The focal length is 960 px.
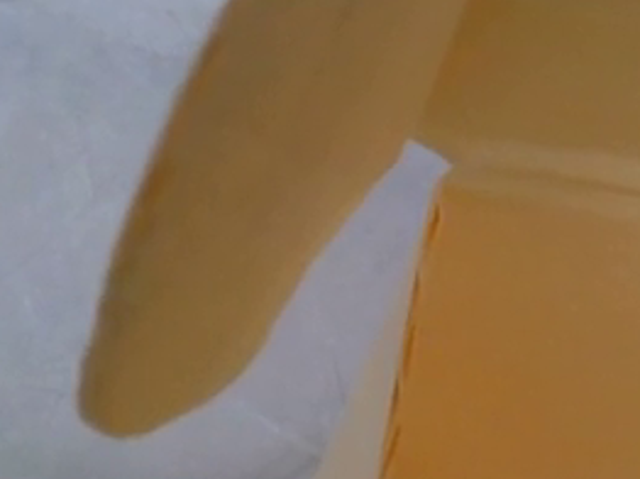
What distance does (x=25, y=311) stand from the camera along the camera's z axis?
19.7 centimetres

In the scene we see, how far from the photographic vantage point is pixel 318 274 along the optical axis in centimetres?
21.6

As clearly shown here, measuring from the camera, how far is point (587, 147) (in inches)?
3.41

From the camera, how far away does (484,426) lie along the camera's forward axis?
0.352 ft

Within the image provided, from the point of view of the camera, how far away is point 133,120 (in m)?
0.23

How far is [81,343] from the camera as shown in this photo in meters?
0.20

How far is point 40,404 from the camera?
186 mm

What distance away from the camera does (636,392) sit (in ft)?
0.34
